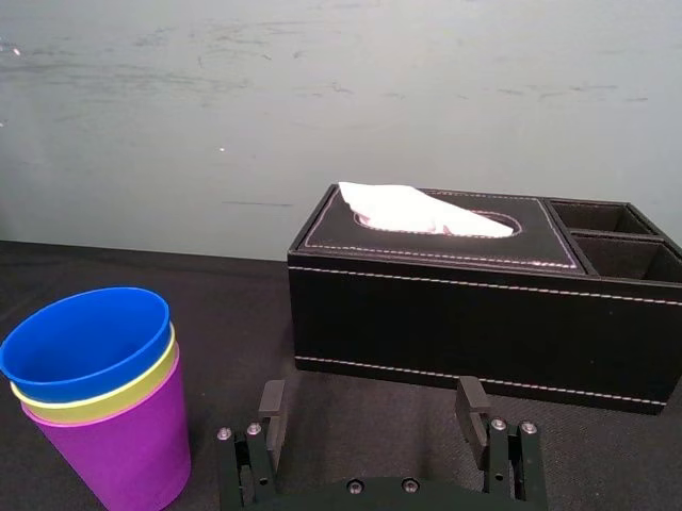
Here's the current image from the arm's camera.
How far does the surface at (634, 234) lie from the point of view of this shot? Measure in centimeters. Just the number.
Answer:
27.6
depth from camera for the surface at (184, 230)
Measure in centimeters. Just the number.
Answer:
74.9
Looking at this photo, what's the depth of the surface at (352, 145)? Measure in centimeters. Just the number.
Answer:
62.2
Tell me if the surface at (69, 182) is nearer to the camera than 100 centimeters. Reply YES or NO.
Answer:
YES
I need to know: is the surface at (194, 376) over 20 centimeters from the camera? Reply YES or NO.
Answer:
YES
